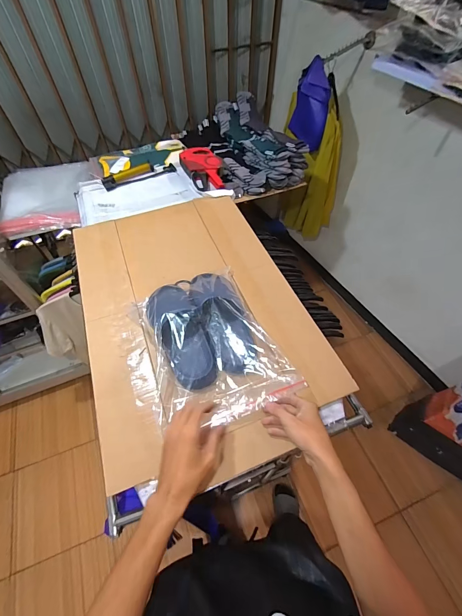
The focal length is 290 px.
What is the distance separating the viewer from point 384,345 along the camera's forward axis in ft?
5.645

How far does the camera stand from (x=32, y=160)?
6.016ft

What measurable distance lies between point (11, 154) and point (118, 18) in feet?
3.200

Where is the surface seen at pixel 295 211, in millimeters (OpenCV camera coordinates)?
(379, -564, 1711)

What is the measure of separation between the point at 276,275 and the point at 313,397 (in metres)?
0.325

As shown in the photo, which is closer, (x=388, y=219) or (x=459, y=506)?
(x=459, y=506)

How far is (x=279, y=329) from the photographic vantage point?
67.8 centimetres

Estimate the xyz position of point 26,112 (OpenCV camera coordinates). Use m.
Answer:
(-1.168, -1.118, 1.675)

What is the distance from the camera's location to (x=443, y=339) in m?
1.491

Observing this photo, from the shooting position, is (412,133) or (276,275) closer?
(276,275)

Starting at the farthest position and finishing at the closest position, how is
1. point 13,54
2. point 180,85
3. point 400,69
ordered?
point 180,85 > point 13,54 > point 400,69

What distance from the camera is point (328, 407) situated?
590 mm

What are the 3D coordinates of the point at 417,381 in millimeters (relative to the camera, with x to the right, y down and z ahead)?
(1015, 397, 1591)

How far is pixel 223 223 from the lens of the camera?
2.927 ft

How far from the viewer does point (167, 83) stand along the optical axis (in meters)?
1.805

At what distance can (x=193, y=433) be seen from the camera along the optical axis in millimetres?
457

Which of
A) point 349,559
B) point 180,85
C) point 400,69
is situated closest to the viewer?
point 349,559

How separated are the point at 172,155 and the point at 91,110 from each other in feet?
3.361

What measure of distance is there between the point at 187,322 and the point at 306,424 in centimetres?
29.7

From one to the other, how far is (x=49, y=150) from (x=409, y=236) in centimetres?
215.7

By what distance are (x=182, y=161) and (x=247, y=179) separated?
276mm

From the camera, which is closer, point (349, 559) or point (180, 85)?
point (349, 559)

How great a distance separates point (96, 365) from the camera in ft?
2.076
